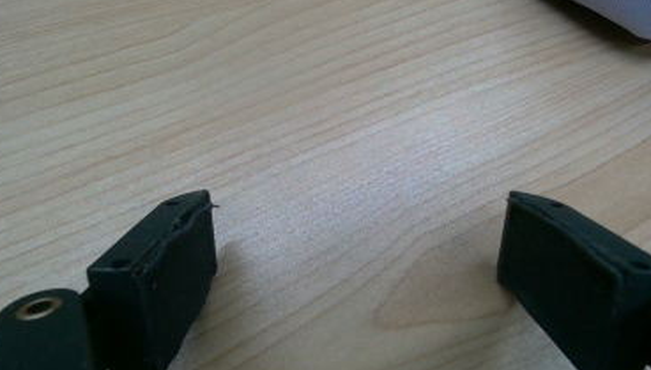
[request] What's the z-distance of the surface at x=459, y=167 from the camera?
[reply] 11.9 centimeters.
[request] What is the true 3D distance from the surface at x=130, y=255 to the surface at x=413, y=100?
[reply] Best guess: 10.3 centimeters.
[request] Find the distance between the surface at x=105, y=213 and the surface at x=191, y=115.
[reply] My estimate is 4.1 centimeters.
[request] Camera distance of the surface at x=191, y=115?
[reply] I'd say 12.8 centimeters.
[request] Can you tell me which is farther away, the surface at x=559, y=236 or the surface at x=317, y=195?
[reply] I'd go with the surface at x=317, y=195.
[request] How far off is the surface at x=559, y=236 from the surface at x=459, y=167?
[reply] I'd say 5.0 centimeters.
